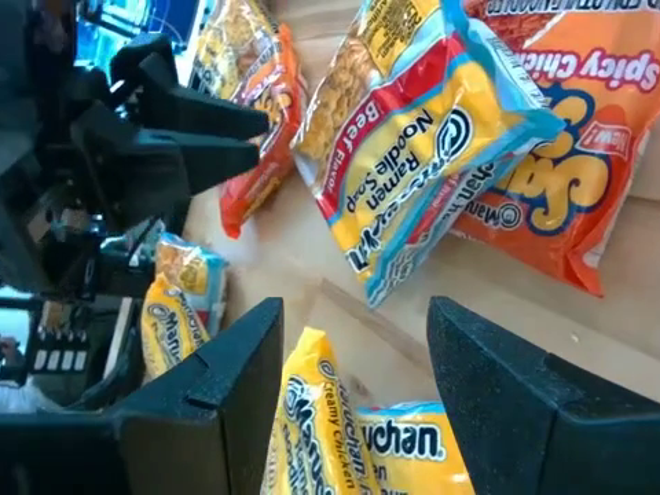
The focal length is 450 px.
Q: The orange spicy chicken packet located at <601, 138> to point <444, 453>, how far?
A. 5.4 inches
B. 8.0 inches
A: A
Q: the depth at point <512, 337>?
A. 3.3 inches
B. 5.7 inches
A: A
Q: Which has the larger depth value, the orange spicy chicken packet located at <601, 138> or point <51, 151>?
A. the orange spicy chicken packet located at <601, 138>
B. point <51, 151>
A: B
